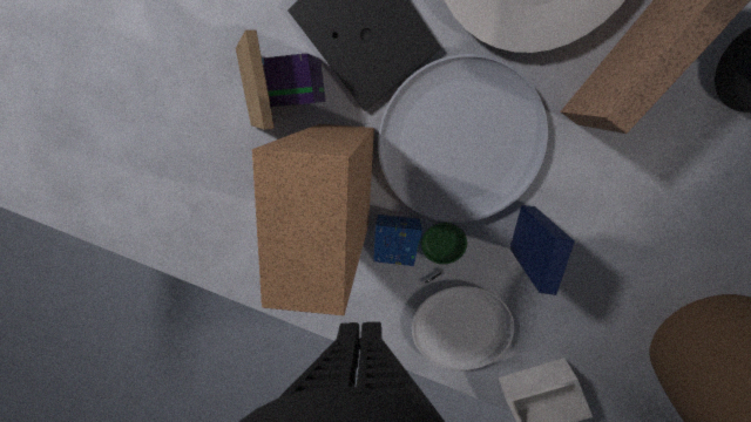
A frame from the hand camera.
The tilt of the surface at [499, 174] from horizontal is 0 deg.
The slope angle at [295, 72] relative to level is 0 deg.
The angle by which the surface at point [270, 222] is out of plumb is 90 deg.
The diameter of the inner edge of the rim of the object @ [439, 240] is 2 inches.
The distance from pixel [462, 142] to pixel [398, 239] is 5 inches.
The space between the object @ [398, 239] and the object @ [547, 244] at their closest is 5 inches.
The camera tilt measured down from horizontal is 70 deg.
